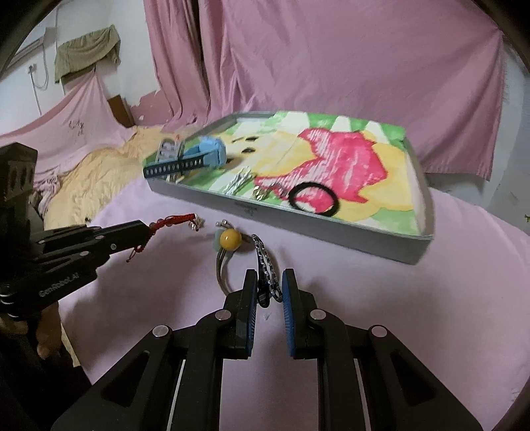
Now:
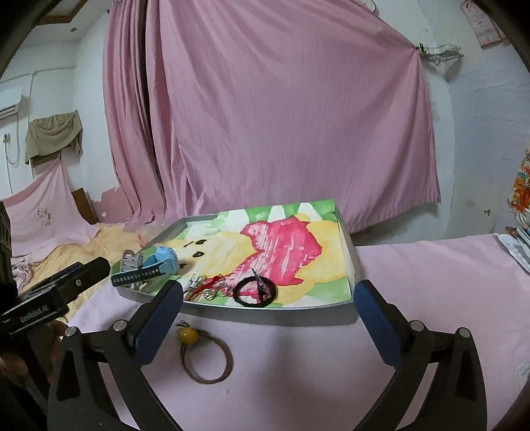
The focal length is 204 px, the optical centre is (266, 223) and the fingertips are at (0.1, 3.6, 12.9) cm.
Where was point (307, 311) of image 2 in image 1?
[374, 234]
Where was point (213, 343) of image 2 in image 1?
[257, 252]
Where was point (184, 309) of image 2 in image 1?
[229, 207]
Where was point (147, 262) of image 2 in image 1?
[189, 152]
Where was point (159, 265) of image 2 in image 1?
[203, 155]
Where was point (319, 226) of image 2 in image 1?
[385, 150]
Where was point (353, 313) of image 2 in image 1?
[418, 253]
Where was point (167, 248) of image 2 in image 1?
[214, 139]
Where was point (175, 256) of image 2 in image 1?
[224, 147]
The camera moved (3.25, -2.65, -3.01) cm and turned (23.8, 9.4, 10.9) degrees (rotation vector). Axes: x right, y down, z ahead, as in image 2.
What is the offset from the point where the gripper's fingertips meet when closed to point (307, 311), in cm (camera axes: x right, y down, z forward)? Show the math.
In image 1: (374, 234)
Lens distortion: too large to triangulate
Depth ≈ 16.8 cm
Right of the camera ≈ 3.7 cm
Down from the camera ≈ 7.8 cm
Offset = (right, down, depth) − fingertips = (3.7, 7.8, 16.8) − (0.1, 3.6, 12.9) = (3.6, 4.2, 3.9) cm
Would closing now pinch that exact spot? no
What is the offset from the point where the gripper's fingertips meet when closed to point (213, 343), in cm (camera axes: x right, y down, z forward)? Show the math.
In image 1: (257, 252)
Lens distortion: too large to triangulate
Depth ≈ 17.9 cm
Right of the camera ≈ -5.5 cm
Down from the camera ≈ 12.4 cm
Offset = (right, down, depth) − fingertips = (-5.5, 12.4, 17.9) − (0.1, 3.6, 12.9) = (-5.6, 8.8, 5.0) cm
Would closing now pinch that exact spot? no
